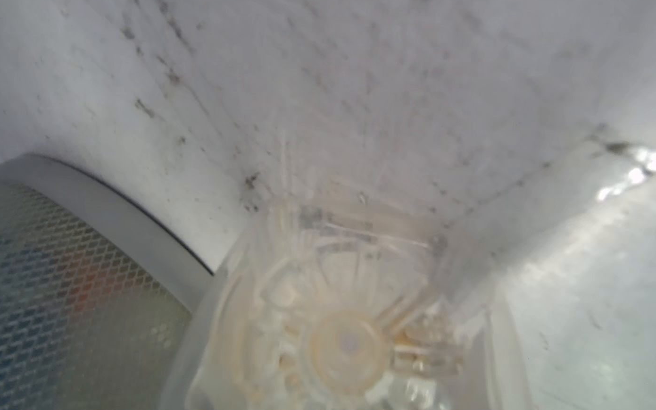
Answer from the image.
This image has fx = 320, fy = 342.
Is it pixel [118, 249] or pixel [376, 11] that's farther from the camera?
pixel [118, 249]
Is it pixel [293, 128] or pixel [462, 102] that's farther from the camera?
pixel [293, 128]
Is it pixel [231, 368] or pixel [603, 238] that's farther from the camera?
pixel [231, 368]
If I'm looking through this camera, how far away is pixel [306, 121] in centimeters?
8.1
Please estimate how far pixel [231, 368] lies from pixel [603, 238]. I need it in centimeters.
9.1
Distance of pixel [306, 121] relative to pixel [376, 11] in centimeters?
3.0
